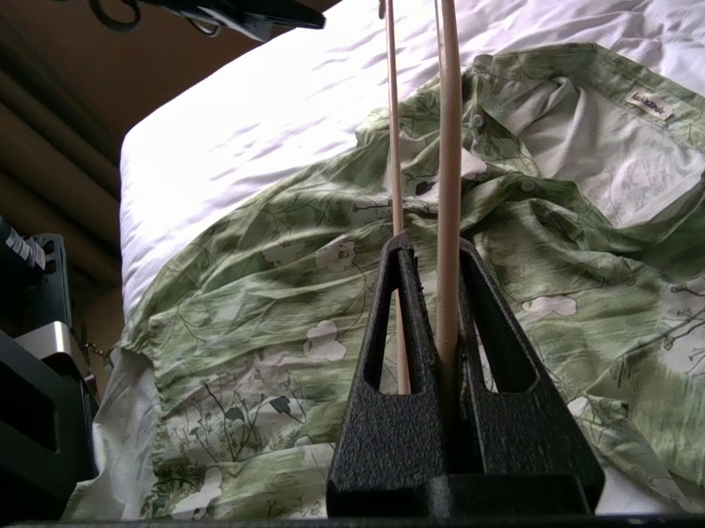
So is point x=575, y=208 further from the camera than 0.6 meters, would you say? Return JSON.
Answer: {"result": false}
